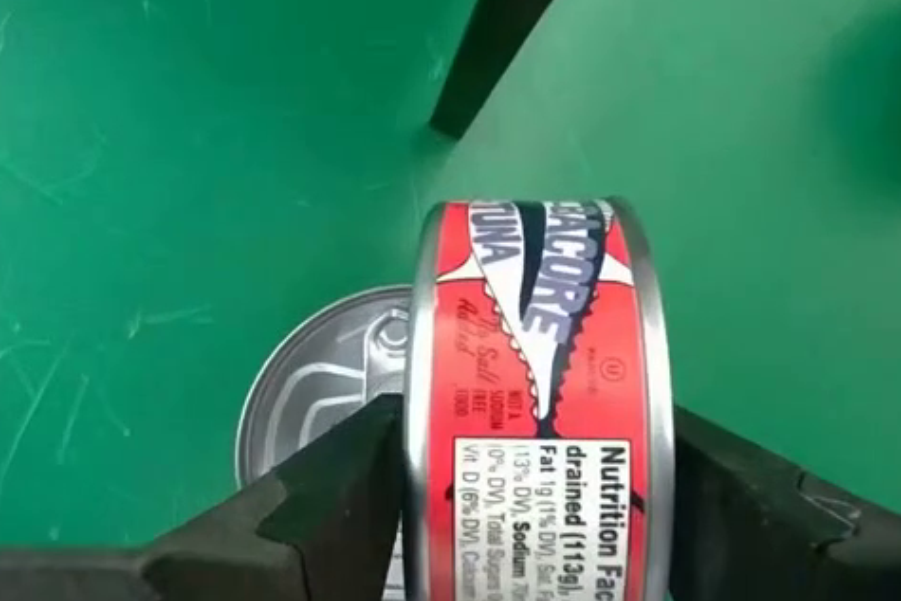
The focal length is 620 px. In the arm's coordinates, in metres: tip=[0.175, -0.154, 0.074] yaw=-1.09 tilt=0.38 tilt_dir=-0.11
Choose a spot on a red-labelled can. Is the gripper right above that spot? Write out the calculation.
Red-labelled can: at (537, 419)
Spot straight below the gripper: (519, 418)
Gap right in the image ~ -0.008 m (measured parallel to the ground, though from here the point appears right of the landing spot)
Gap up in the image ~ 0.006 m
Image right, in the arm's axes = (cos(yaw), sin(yaw)) = (cos(-1.09), sin(-1.09)) = (0.462, -0.887)
Image up, in the arm's axes = (-sin(yaw), cos(yaw)) = (0.887, 0.462)
Move = gap right * image right + gap up * image up = -0.008 * (0.462, -0.887) + 0.006 * (0.887, 0.462) = (0.002, 0.010) m
New position = tip + move = (0.175, -0.154) + (0.002, 0.010) = (0.177, -0.144) m
Length of the move = sqrt(0.002**2 + 0.010**2) = 0.010 m
Lined up (within 0.02 m)? 0.010 < 0.02, so yes
